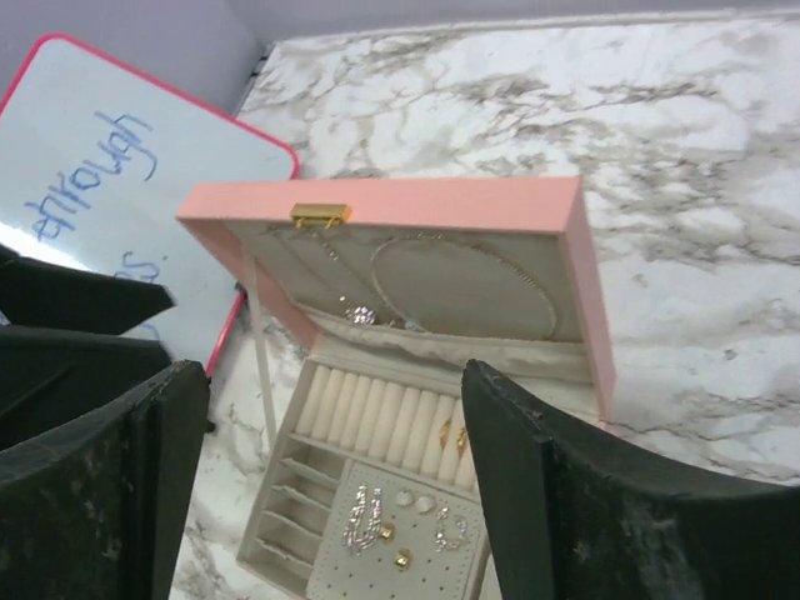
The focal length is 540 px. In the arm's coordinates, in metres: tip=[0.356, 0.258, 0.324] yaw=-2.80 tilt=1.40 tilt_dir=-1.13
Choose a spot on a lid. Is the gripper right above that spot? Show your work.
Lid: at (439, 269)
Where the gripper would land: (557, 509)
Offset right in the image ≈ -0.005 m
Offset up in the image ≈ 0.096 m
Image right, in the arm's axes = (cos(yaw), sin(yaw)) = (cos(-2.80), sin(-2.80)) = (-0.942, -0.335)
Image up, in the arm's axes = (-sin(yaw), cos(yaw)) = (0.335, -0.942)
Move = offset right · image right + offset up · image up = -0.005 · (-0.942, -0.335) + 0.096 · (0.335, -0.942) = (0.037, -0.089) m
New position = tip + move = (0.356, 0.258) + (0.037, -0.089) = (0.393, 0.169) m
Length of the move = √(0.037² + (-0.089)²) = 0.096 m
Lined up (within 0.02 m)? 0.096 ≥ 0.02, so no
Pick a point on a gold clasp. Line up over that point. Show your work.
Gold clasp: at (328, 215)
Where the gripper would land: (557, 509)
Offset right in the image ≈ -0.036 m
Offset up in the image ≈ 0.103 m
Image right, in the arm's axes = (cos(yaw), sin(yaw)) = (cos(-2.80), sin(-2.80)) = (-0.942, -0.335)
Image up, in the arm's axes = (-sin(yaw), cos(yaw)) = (0.335, -0.942)
Move = offset right · image right + offset up · image up = -0.036 · (-0.942, -0.335) + 0.103 · (0.335, -0.942) = (0.068, -0.085) m
New position = tip + move = (0.356, 0.258) + (0.068, -0.085) = (0.424, 0.173) m
Length of the move = √(0.068² + (-0.085)²) = 0.109 m
Lined up already (within 0.02 m)? 0.109 ≥ 0.02, so no
